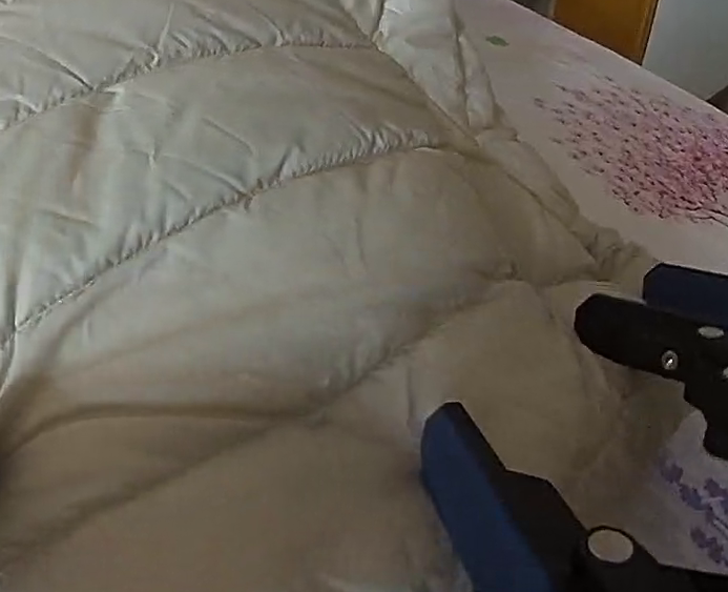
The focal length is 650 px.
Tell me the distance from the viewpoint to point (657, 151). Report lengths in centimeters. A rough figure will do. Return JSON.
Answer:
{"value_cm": 43}
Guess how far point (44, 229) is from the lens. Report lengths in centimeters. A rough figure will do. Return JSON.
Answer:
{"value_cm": 12}
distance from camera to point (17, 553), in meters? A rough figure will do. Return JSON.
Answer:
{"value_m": 0.09}
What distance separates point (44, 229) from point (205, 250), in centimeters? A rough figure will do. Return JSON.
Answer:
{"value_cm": 3}
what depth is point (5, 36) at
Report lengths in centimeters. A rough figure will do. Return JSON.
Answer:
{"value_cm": 14}
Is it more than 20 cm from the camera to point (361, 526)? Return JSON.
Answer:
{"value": false}
